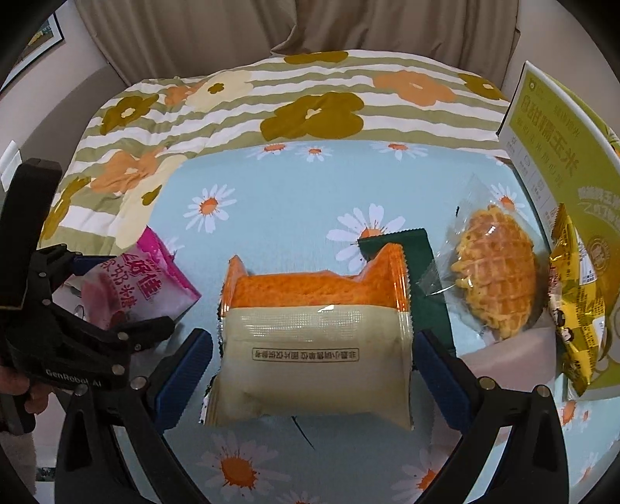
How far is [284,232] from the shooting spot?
17.8 centimetres

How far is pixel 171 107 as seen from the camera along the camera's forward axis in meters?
0.701

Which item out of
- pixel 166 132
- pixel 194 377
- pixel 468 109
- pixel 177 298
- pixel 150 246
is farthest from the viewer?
pixel 166 132

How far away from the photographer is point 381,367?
0.091m

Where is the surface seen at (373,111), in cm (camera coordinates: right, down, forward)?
(16.6, -41.3, 52.7)

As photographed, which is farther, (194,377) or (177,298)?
(177,298)

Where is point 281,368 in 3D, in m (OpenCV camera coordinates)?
(-0.012, 0.042, 0.090)

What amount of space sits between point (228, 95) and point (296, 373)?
0.893 meters

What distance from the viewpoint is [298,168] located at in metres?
0.206

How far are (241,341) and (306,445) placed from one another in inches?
3.29

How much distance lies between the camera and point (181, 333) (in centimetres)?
15.3

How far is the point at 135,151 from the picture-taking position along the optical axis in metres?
0.569

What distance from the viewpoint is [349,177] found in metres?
0.195

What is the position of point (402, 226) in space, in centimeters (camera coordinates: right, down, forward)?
(6.9, -2.9, 17.0)

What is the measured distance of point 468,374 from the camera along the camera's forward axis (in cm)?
6.6

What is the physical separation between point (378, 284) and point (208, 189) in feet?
0.607

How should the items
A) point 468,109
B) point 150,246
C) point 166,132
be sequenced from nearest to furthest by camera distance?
point 150,246
point 468,109
point 166,132

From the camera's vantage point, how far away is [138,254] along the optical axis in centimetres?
16.4

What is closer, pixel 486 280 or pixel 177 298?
pixel 486 280

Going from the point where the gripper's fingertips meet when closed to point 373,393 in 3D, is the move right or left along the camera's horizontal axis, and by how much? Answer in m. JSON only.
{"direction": "right", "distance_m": 0.024}

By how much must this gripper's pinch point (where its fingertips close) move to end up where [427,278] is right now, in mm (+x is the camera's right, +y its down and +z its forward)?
(75, -28, 15)

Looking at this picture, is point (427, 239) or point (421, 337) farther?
point (427, 239)

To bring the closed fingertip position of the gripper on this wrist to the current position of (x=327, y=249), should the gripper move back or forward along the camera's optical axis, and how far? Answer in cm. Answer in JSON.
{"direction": "forward", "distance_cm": 3.9}

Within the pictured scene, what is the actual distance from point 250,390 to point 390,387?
61 millimetres

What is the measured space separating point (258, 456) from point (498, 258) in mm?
203

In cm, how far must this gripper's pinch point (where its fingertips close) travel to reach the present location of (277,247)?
7.1

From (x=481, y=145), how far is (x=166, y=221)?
2.232 feet
